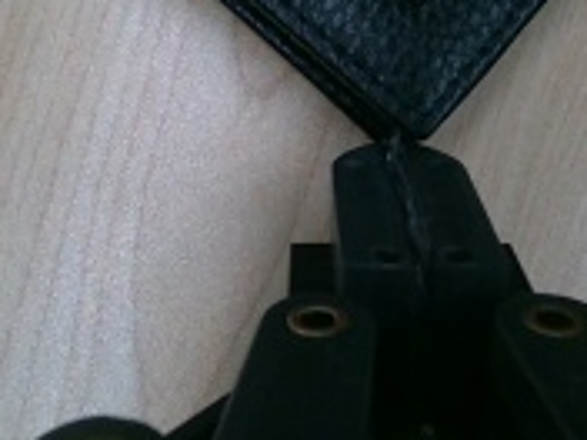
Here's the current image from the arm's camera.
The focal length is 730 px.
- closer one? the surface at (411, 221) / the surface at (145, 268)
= surface at (411, 221)
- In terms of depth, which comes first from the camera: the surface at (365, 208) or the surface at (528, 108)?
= surface at (365, 208)
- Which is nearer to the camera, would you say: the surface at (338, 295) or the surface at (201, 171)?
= surface at (338, 295)
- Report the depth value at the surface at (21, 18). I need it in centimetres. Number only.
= 11.2
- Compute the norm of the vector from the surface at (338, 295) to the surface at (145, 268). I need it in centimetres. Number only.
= 4.0
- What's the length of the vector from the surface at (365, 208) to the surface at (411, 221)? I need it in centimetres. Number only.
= 0.6
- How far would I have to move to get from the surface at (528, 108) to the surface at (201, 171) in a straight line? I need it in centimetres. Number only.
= 5.3
